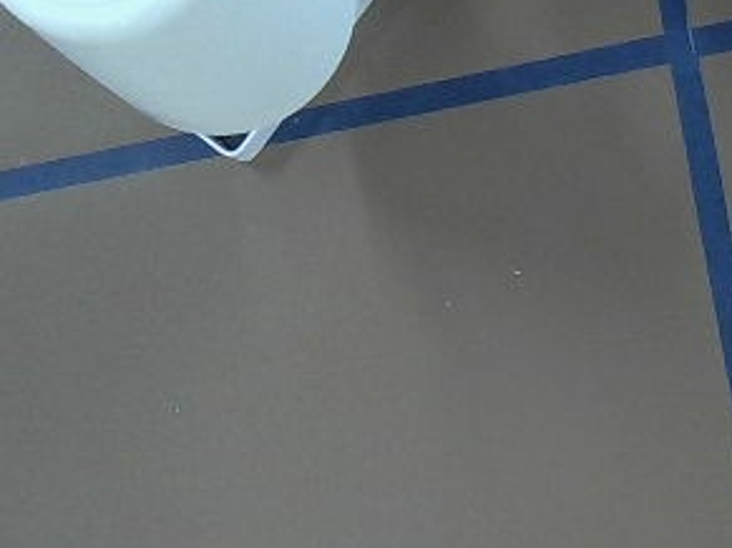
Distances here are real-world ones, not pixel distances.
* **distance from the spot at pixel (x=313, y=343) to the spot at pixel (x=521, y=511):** 9.3 cm
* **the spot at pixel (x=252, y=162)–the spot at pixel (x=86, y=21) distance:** 16.3 cm
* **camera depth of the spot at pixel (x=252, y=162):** 41.8 cm
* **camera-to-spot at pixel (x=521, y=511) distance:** 39.4 cm
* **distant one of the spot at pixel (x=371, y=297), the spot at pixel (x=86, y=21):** The spot at pixel (x=371, y=297)
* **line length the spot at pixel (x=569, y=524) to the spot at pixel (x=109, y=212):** 19.4 cm
